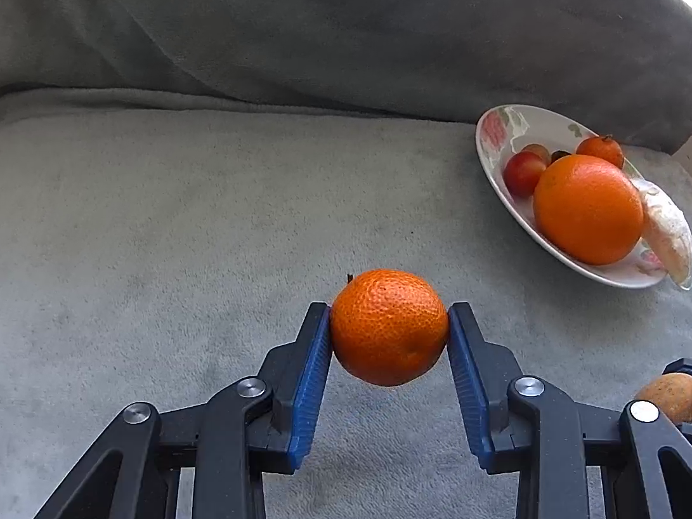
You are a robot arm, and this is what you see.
Q1. If the arm carries something sideways from the mandarin @ (389, 327) to the red fruit @ (522, 174), which direction does it move across the picture, right or left?
A1. Right.

Q2. Does the part of the flowered plate @ (493, 136) fall inside the left half of the frame?
A2. No.

Q3. From the viewpoint of someone looking back toward the camera, is the mandarin @ (389, 327) left of the red fruit @ (522, 174)?
A3. No.

